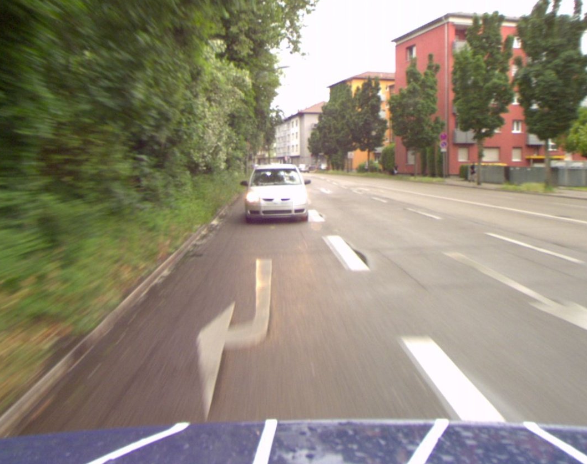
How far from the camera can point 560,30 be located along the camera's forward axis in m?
24.4

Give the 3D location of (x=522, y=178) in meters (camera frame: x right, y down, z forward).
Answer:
(14.63, -3.60, 33.03)

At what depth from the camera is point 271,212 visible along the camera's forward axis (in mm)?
12807

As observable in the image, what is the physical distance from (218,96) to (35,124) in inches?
402

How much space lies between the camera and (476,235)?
1129 cm

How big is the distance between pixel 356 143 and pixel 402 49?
17.0 meters

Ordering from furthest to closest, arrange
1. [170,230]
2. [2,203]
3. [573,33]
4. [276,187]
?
[573,33] → [276,187] → [170,230] → [2,203]

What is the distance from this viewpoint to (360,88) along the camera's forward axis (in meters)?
68.5

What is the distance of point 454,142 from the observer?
47131mm

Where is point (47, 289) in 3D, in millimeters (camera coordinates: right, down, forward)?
(-2212, 492, 4528)

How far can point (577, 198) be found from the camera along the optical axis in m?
22.4

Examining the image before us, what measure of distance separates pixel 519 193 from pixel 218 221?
18262 millimetres

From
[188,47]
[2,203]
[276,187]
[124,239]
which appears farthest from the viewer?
[276,187]

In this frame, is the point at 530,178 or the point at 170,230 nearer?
the point at 170,230

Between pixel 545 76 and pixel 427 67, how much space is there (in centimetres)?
2726

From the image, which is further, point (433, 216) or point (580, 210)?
point (580, 210)

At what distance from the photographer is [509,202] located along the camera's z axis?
65.2 feet

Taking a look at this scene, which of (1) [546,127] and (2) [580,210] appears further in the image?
(1) [546,127]

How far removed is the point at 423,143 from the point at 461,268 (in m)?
40.3

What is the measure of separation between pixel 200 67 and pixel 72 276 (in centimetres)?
745

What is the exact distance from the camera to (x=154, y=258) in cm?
772

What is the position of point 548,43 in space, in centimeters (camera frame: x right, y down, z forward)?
(1260, -944, 2459)

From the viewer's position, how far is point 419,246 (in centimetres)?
989
